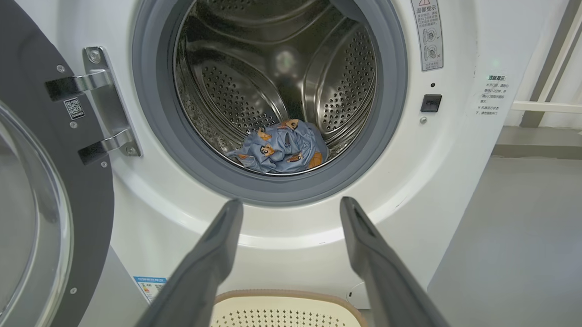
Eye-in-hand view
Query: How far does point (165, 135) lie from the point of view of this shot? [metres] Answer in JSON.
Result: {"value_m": 0.32}
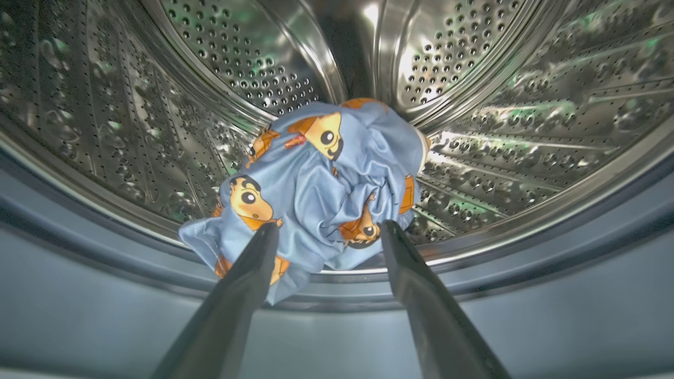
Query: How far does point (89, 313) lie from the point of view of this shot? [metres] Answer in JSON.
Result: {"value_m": 0.12}
